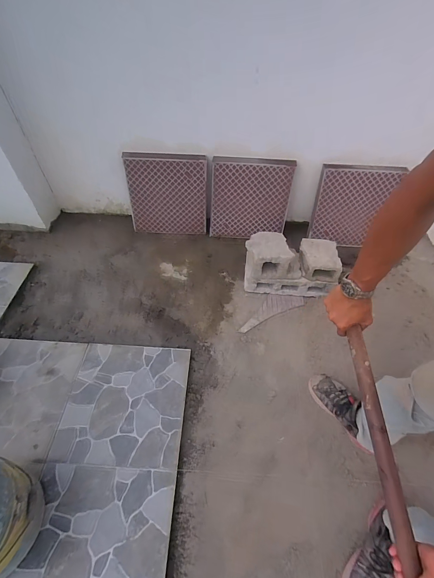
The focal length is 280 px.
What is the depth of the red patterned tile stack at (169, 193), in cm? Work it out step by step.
Edges: (128, 192), (206, 192)
Physical span ≈ 38.2 cm
Apparent span = 206 - 128 = 78 px
Depth = focal length * physical span / apparent span = 280 * 38.2 / 78 = 137.1 cm
